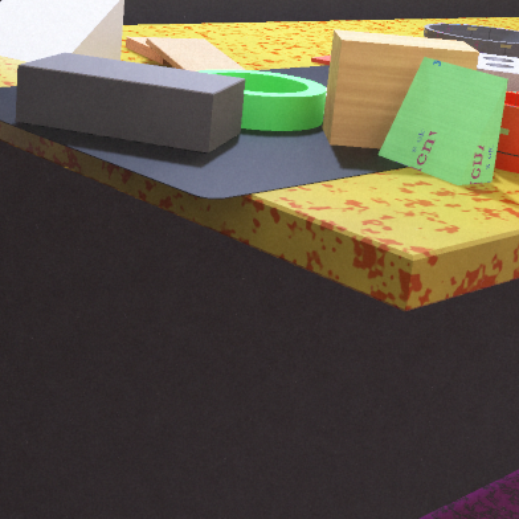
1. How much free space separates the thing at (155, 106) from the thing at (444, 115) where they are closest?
Approx. 9 cm
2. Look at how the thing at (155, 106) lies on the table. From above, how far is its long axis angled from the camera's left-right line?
Approx. 16 degrees
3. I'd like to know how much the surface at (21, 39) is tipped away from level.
Approx. 35 degrees
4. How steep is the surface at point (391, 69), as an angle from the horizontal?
Approx. 90 degrees
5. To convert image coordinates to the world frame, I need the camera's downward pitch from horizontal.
Approx. 19 degrees
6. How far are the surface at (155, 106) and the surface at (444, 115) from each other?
Approx. 18 cm
